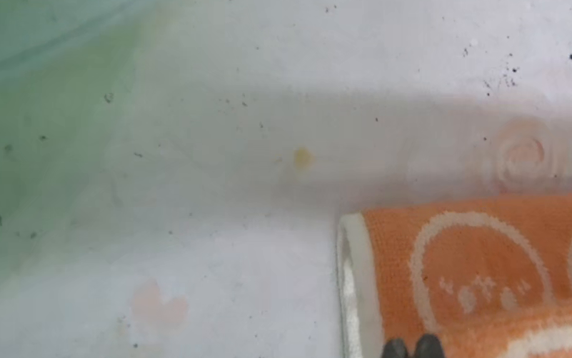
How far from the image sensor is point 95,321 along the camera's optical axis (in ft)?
0.545

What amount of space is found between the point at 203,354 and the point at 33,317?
0.152ft

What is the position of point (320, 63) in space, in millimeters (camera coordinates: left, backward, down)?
(-13, -168, -38)

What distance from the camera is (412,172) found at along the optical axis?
173mm

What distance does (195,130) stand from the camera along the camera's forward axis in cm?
16.6

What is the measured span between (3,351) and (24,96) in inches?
2.57

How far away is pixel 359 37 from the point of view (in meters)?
0.169

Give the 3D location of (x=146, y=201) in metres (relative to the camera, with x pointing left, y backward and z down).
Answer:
(0.039, -0.166, 0.005)

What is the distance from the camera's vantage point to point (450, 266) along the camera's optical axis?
0.464 feet

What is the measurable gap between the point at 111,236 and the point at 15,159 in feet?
0.107

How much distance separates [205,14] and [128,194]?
0.187 feet

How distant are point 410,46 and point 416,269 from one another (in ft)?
0.253

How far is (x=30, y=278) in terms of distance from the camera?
164 millimetres

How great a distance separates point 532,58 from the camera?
17.6 centimetres

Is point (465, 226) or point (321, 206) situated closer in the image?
point (465, 226)

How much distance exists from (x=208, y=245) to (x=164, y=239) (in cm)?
1.3

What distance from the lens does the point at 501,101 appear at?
0.574 ft

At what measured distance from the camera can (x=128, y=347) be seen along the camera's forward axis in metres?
0.167

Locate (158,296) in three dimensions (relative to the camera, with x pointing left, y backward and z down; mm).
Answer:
(35, -167, 31)
